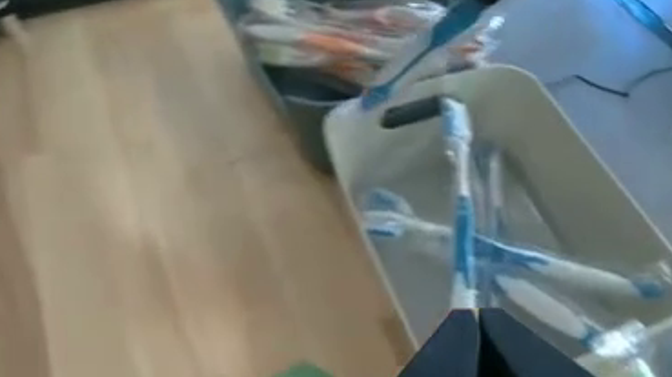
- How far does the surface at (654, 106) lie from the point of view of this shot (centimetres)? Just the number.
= 165.6
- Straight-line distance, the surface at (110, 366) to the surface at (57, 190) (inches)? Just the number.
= 5.8
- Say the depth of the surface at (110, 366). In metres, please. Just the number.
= 0.347
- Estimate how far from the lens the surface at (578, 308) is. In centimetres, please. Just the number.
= 29.1
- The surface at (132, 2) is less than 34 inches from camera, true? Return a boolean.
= true
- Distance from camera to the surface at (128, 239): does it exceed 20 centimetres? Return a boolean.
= true
